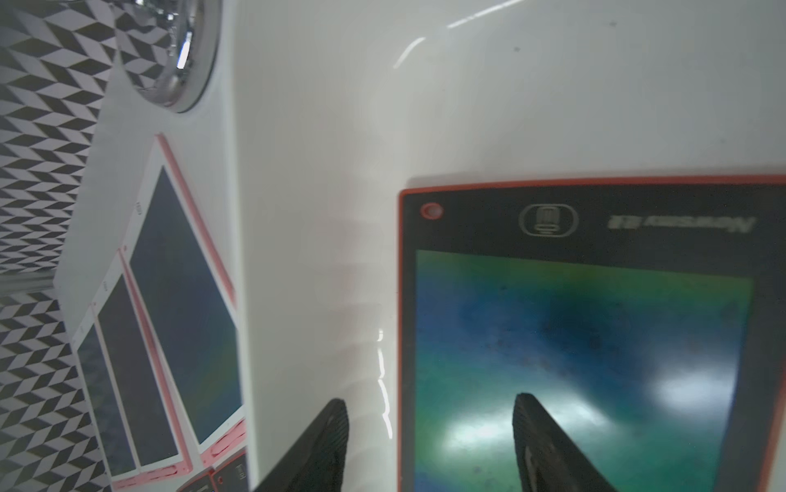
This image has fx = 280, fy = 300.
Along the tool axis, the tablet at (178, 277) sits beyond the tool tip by 16.5 centimetres.
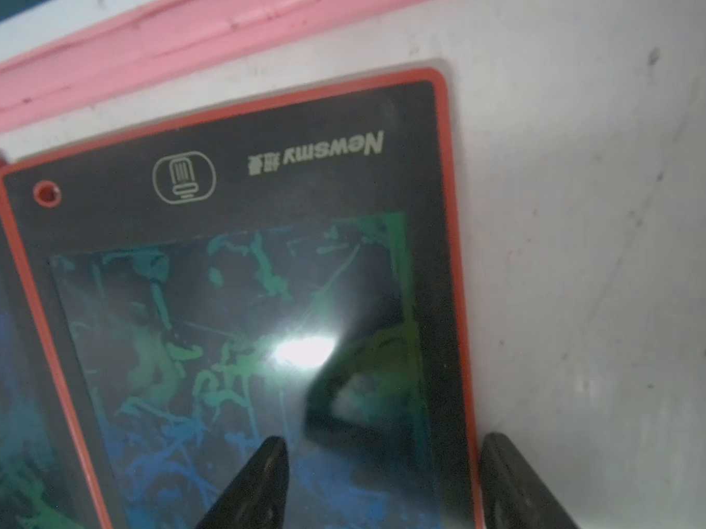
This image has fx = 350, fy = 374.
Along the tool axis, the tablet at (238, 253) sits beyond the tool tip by 2.0 centimetres.
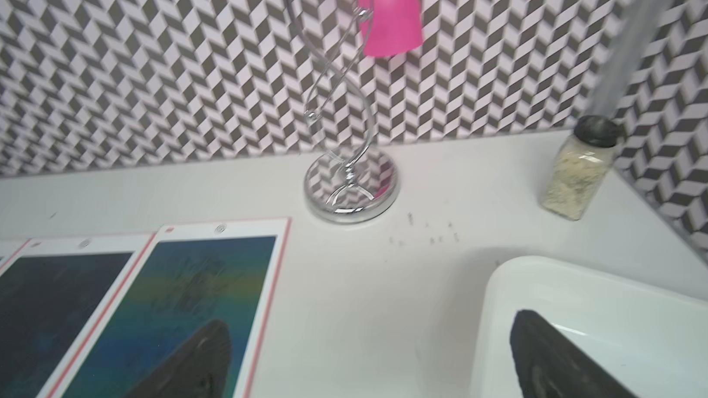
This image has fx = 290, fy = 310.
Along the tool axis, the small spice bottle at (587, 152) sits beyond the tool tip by 23.5 centimetres.
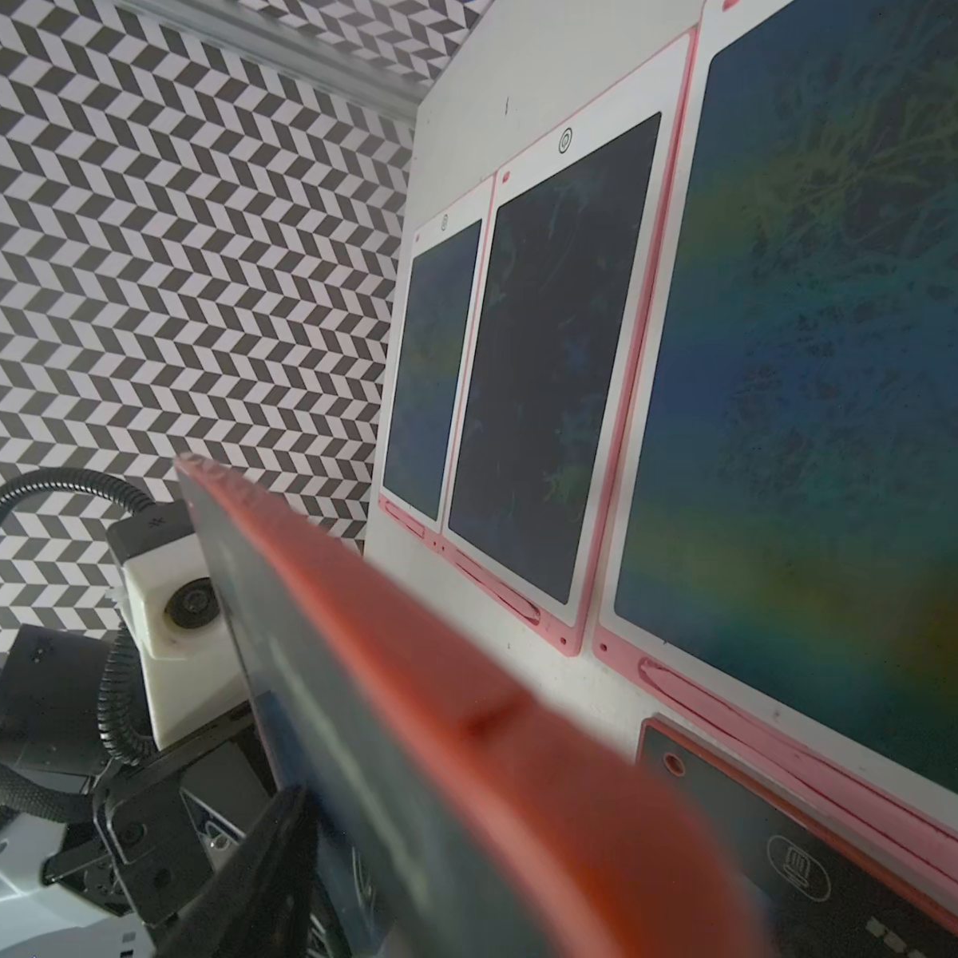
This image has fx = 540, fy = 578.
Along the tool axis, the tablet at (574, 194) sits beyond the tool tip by 28.2 centimetres.
